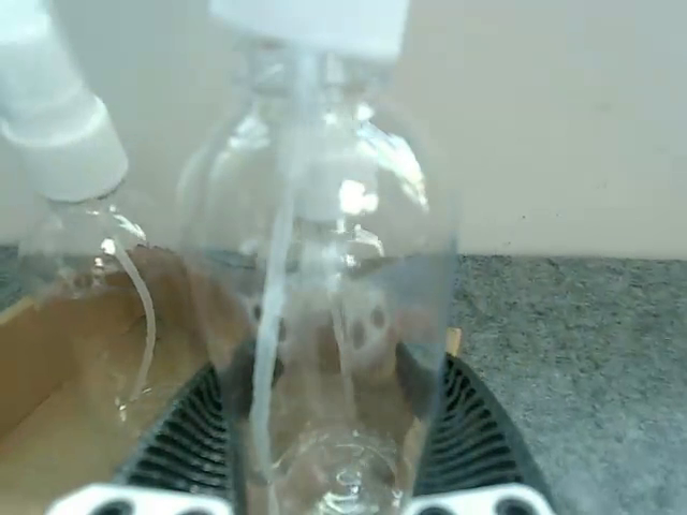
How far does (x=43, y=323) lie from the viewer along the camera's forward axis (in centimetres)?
18.5

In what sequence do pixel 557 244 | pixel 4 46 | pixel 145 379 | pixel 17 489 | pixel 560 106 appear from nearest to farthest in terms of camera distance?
pixel 4 46 < pixel 17 489 < pixel 145 379 < pixel 560 106 < pixel 557 244

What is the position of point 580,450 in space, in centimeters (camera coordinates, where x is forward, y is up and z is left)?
(17.6, -6.9, -8.1)

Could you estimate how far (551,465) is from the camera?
171mm

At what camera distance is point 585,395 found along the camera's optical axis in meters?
0.195

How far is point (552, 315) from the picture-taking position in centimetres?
23.5

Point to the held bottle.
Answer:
(323, 269)

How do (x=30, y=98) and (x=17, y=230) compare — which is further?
(x=17, y=230)

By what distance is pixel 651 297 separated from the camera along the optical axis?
0.245 meters

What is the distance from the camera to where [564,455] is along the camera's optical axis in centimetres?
17.4

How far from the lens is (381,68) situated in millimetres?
225

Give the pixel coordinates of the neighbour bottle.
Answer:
(64, 215)

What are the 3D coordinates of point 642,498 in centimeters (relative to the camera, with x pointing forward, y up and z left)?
(16.0, -8.0, -9.5)

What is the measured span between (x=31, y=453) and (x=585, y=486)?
19.3cm

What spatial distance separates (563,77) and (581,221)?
81mm

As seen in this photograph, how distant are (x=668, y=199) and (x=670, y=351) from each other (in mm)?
89

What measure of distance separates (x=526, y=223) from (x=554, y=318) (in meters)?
0.061

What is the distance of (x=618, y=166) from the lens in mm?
250

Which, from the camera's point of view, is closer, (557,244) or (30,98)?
(30,98)
